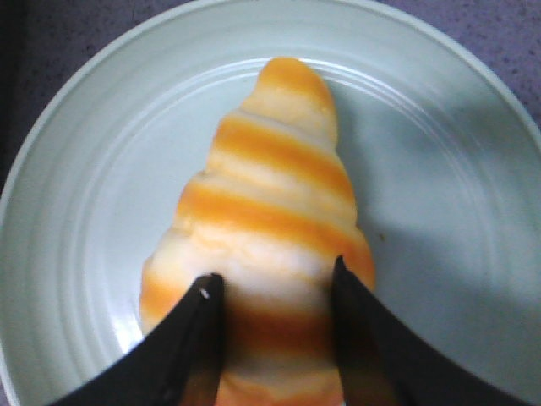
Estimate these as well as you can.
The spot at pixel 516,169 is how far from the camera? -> 14.5 centimetres
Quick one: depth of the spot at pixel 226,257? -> 11.7 centimetres
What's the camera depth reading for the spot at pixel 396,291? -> 16.0 centimetres
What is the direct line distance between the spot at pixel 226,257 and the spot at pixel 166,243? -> 2.1 centimetres
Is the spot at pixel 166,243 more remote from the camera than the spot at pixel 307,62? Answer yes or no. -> no
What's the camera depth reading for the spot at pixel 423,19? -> 17.9 centimetres
